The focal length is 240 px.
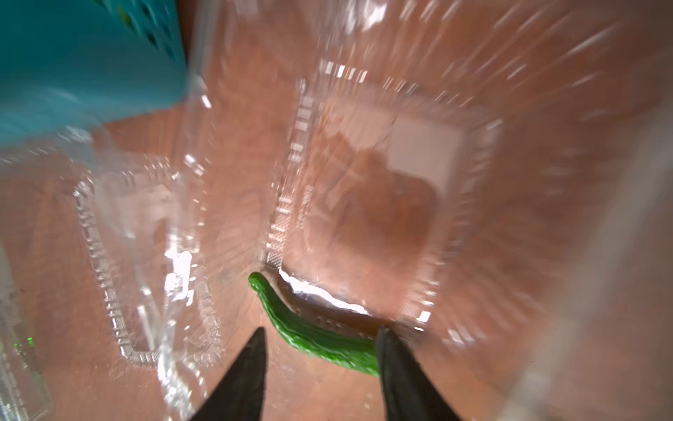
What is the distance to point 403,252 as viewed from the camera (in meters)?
0.129

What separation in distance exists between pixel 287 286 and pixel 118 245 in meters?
0.131

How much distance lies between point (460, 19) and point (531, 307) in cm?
13.5

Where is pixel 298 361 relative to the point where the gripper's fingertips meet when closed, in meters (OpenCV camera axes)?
(-0.021, 0.043, 0.060)

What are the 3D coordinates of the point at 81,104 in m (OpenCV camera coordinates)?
(-0.097, -0.038, 0.092)

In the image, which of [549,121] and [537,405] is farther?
[537,405]

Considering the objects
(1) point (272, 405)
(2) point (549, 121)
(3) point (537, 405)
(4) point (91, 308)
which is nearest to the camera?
(2) point (549, 121)

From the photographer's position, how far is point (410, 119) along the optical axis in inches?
4.64

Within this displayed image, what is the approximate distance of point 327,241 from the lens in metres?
0.138

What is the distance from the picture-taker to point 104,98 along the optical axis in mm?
94

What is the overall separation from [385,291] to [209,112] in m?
0.142

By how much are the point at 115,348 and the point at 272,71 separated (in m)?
0.234

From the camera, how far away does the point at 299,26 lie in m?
0.121

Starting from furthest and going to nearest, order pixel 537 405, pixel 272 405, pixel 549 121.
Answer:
pixel 272 405
pixel 537 405
pixel 549 121

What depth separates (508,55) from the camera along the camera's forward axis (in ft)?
0.345

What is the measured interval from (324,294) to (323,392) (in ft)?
0.215

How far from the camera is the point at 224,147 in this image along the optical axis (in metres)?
0.142

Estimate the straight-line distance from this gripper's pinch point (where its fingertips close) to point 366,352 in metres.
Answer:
0.039

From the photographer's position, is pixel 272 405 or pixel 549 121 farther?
pixel 272 405

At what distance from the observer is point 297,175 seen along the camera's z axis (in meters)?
0.135

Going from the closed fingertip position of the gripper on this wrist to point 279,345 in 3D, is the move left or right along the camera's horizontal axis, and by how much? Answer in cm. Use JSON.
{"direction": "left", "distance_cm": 3.3}

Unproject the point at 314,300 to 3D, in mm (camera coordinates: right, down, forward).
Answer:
(-9, 52, 146)

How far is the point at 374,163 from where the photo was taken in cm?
12.5

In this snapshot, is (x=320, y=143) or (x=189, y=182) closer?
(x=320, y=143)

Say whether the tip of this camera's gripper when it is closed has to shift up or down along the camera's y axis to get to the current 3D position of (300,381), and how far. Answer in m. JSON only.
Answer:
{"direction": "down", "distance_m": 0.057}

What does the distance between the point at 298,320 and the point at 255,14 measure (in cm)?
15.9

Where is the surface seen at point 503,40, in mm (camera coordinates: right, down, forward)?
(77, -70, 105)
